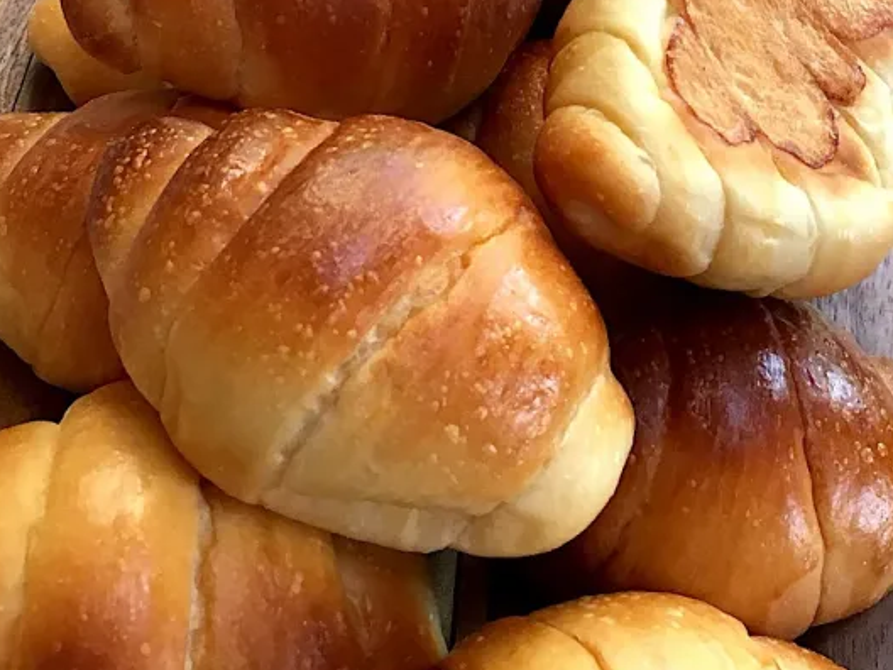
Seen from the camera, the golden brown bread roll at pixel column 361, row 329 lies at a depth of 385 millimetres.
Measured along its longest side, the golden brown bread roll at pixel column 361, row 329 is about 103 millimetres.
A gripper closing on the golden brown bread roll at pixel column 361, row 329 needs an opening of about 71 millimetres.
